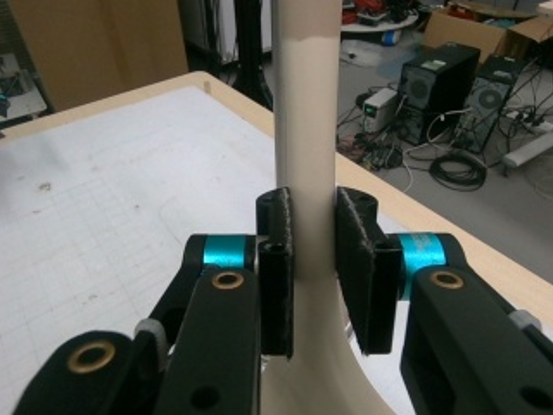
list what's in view black gripper, pale upright post, white-topped table, cables, black boxes, cardboard
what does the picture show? A black gripper with blue bands has its two pads around a smooth pale upright post over a white-topped table, with cables and equipment on the floor behind.
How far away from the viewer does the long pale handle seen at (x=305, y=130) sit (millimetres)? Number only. 97
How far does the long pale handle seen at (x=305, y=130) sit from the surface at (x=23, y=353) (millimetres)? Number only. 392
